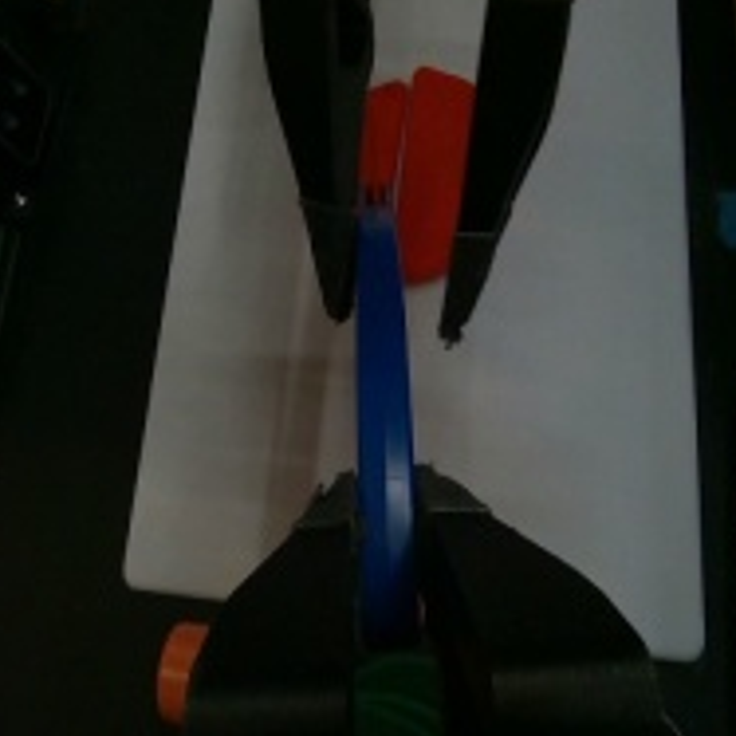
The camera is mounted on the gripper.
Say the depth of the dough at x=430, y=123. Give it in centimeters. Depth: 34.7 centimeters.
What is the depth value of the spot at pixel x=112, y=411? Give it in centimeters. I'd say 32.9 centimeters.
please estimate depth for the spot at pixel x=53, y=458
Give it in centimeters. The spot at pixel x=53, y=458 sits about 32.6 centimeters away.
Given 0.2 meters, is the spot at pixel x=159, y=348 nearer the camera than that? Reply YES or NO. NO.
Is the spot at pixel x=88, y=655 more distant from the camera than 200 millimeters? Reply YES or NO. YES.
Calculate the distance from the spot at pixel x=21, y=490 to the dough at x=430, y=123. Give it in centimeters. My estimate is 26.7 centimeters.
